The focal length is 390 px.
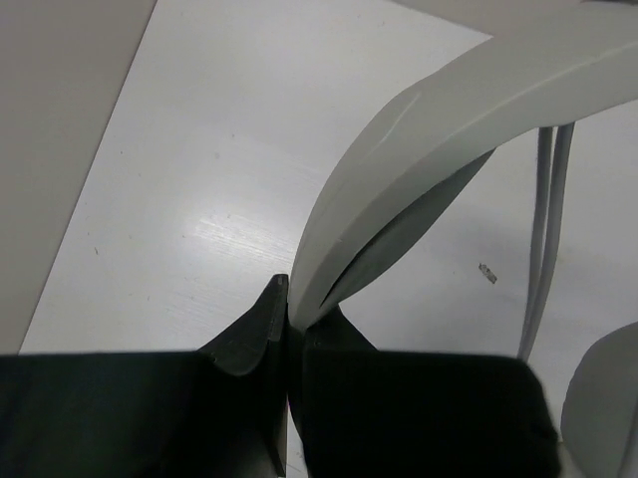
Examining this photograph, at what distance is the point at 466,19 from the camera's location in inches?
20.21

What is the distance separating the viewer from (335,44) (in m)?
0.526

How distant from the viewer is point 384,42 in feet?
1.726

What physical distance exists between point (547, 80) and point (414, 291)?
1.505 feet

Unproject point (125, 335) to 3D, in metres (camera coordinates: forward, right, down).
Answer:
(0.504, -0.251, 0.120)

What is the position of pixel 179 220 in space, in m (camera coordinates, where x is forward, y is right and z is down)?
(0.512, -0.182, -0.029)

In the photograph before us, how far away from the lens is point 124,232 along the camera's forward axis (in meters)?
0.511

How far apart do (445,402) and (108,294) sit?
1.825 ft

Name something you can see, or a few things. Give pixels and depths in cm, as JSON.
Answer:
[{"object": "grey earcup", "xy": [603, 398], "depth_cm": 16.1}]

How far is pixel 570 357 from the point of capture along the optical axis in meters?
0.504

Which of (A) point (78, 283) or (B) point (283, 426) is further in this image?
(A) point (78, 283)

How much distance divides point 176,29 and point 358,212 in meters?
0.563

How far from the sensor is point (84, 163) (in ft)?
1.669

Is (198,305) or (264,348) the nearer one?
(264,348)

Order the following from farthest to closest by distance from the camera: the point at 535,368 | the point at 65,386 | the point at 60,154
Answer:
the point at 535,368 → the point at 60,154 → the point at 65,386

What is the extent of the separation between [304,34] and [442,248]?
0.342 metres

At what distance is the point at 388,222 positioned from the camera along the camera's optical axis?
3.31 inches

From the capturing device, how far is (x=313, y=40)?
52.6 centimetres
